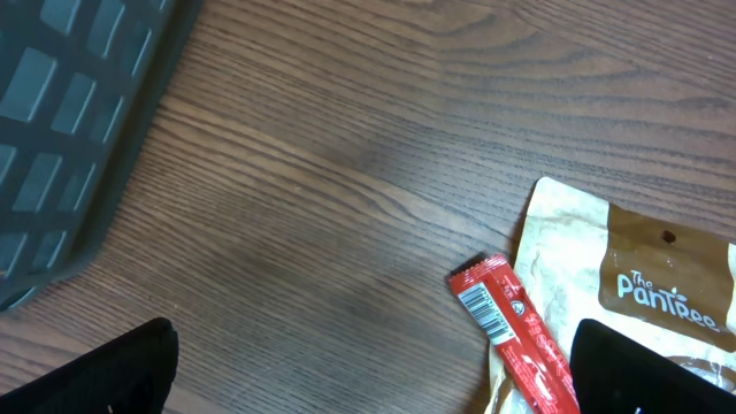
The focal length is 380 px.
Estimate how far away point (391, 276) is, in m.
0.221
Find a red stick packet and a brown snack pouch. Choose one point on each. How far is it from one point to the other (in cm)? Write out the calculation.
Red stick packet: pixel (487, 286), depth ≈ 20.6 cm
Brown snack pouch: pixel (633, 270), depth ≈ 20.0 cm
Difference in the image plane ≈ 7.8 cm
Depth difference = 20.6 − 20.0 = 0.6 cm
Total distance = √(difference in the image plane² + depth difference²) = √(7.8² + 0.6²) = 7.8 cm
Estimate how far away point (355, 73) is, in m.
0.229
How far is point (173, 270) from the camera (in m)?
0.225
